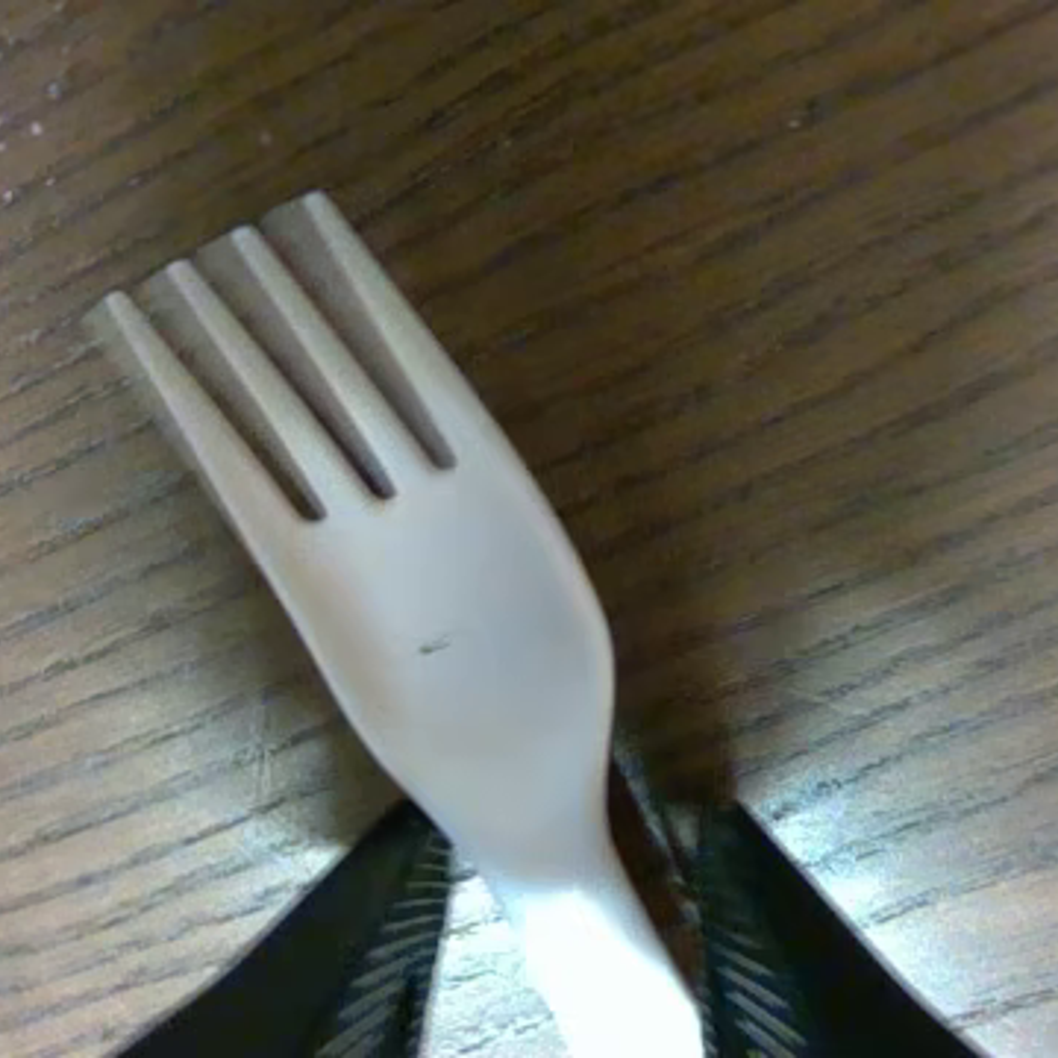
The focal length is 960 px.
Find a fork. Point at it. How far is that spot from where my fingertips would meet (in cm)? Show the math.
Where the fingertips would meet: pixel (562, 875), depth ≈ 9.5 cm
Fork: pixel (327, 424), depth ≈ 8.0 cm
Forward = object depth − fingertip depth = 8.0 − 9.5 = -1.5 cm
Right of the fingertips ≈ -2.0 cm
Down from the fingertips ≈ -4.3 cm
Distance = √(forward² + right² + down²) = √((-1.5)² + (-2.0)² + (-4.3)²) = 5.0 cm
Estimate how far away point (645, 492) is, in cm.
8.4
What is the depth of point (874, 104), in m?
0.073
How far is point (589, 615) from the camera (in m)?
0.085
